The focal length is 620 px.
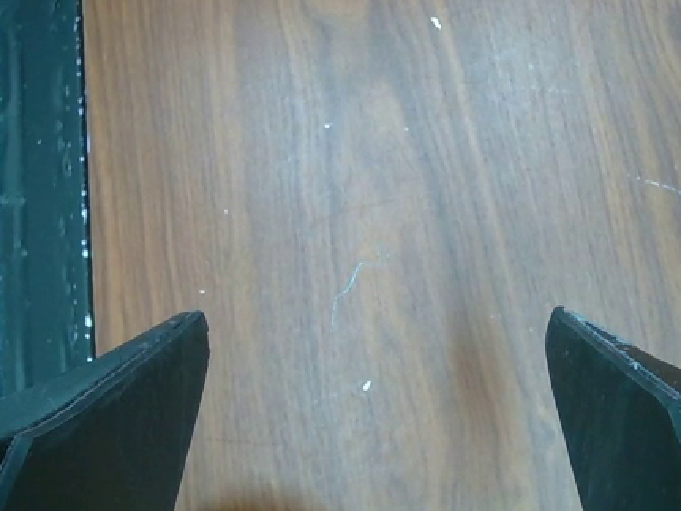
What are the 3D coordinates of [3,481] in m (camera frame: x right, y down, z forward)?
(-0.038, 0.026, 0.073)

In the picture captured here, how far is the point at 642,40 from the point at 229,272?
0.269 metres

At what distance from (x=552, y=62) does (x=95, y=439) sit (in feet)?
1.064

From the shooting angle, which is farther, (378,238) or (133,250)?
(133,250)

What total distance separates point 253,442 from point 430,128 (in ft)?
0.664

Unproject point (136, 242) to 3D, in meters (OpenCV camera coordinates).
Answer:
(-0.123, -0.008, 0.384)

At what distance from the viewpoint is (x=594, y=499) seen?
0.114 metres

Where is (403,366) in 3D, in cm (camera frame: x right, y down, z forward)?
(3.5, 6.0, 33.8)

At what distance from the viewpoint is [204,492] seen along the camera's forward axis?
35.2 cm

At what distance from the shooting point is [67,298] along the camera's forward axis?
1.266 feet

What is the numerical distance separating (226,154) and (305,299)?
0.102 metres

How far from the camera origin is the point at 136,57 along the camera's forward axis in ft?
1.322

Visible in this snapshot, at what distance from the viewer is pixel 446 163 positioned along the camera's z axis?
349mm

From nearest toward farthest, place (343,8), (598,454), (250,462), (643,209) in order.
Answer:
(598,454), (643,209), (250,462), (343,8)

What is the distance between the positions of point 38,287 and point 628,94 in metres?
0.364

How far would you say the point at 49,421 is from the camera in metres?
0.085

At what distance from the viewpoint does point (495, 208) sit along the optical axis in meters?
0.339

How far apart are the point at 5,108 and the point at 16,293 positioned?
0.122 meters

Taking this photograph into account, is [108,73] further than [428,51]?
Yes

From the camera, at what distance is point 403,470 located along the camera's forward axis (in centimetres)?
33.0

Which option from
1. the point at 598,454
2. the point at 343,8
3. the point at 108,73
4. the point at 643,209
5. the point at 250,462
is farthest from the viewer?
the point at 108,73

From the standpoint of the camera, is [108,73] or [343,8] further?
[108,73]

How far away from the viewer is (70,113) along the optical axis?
0.405 metres
